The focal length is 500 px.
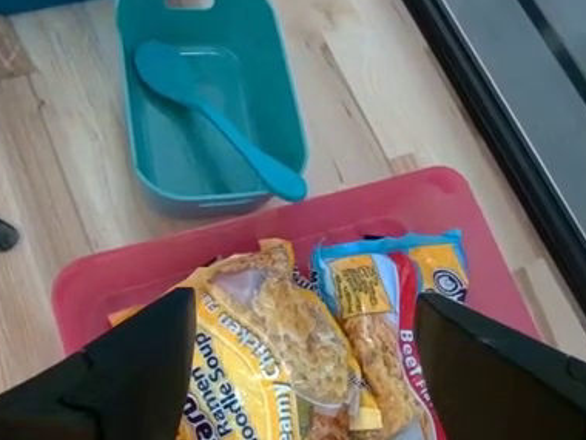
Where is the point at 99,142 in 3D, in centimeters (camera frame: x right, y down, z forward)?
(-13.2, -5.2, 33.3)

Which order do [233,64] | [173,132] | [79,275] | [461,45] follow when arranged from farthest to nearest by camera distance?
[461,45], [233,64], [173,132], [79,275]

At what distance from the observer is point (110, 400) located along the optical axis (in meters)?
0.06

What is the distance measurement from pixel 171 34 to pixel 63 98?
8.9cm

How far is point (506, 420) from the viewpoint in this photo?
0.07 m

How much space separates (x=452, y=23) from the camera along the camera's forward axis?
45.0 centimetres

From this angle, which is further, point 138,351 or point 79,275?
point 79,275

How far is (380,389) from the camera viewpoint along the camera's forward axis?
27.5 cm

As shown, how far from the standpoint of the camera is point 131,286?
0.30 metres

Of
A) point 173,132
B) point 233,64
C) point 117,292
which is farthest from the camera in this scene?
point 233,64

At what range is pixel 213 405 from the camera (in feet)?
0.85

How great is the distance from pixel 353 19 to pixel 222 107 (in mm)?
157

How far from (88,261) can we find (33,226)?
0.09m

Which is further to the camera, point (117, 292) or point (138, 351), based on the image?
point (117, 292)

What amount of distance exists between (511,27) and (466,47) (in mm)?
1720

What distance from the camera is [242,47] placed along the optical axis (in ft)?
1.21

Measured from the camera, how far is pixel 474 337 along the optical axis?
0.08 meters

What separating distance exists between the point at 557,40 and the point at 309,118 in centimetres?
196.0

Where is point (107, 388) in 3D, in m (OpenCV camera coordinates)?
(-0.024, 0.022, 0.063)

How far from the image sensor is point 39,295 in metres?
0.29

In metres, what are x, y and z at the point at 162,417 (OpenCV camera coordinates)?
(-0.022, 0.033, 0.081)

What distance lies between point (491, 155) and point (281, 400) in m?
0.28

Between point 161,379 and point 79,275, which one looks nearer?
point 161,379
